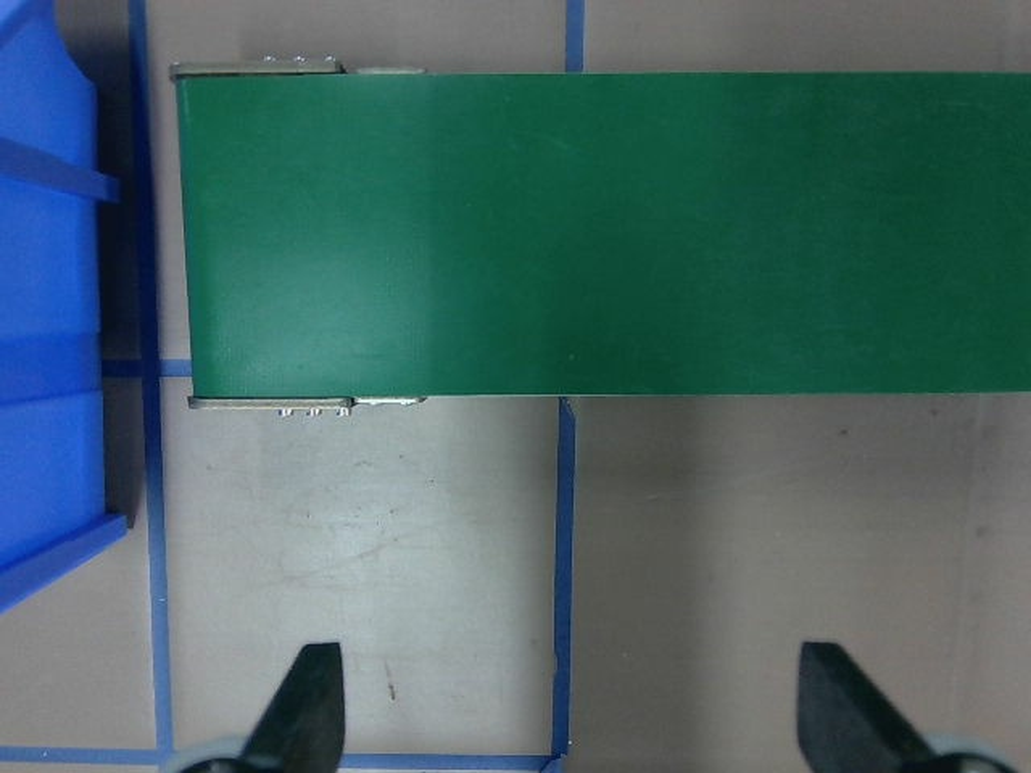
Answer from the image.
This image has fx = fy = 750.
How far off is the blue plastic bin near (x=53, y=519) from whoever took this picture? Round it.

about 15in

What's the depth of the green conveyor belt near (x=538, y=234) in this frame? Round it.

about 14in

